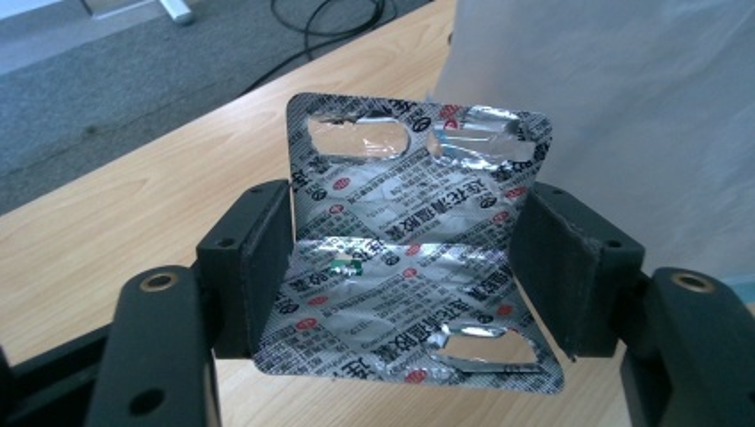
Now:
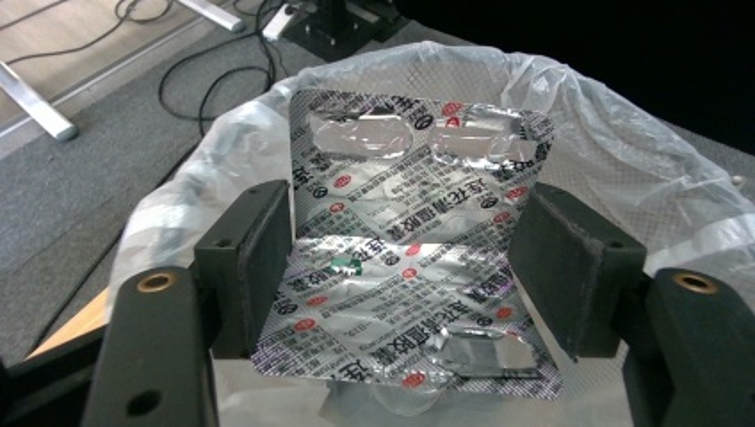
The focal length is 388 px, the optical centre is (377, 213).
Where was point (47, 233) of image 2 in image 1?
[153, 101]
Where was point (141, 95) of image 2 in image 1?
[255, 0]
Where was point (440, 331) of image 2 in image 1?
moved
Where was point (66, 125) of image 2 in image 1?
[186, 10]
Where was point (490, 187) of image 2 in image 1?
moved
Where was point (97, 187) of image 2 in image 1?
[202, 71]
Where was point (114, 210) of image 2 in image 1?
[215, 95]
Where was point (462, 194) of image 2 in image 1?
moved
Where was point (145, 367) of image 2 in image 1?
on the gripper
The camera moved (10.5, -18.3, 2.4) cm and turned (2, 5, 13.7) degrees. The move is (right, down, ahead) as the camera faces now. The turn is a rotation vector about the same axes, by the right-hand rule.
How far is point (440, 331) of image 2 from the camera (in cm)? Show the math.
Same point in image 1: it moved, so can't triangulate
Depth ≈ 9.2 cm
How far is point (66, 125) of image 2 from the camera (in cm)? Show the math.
Same point in image 1: (186, 10)
Lens distortion: small
Corrected for the turn = (186, 10) rotated by (-2, -5, -13.7) degrees = (102, 73)
Parallax in y = 73 - 125 = -52 px
Pixels from centre = 73 - 213 = -140 px
Depth = (focal length * move down - pixels from centre * move ahead) / parallax = (388 * (-18.3) - (-140) * 2.4) / (-52) = (-7100.4 - (-336)) / (-52) = -6764.4 / (-52) = 130.1 cm
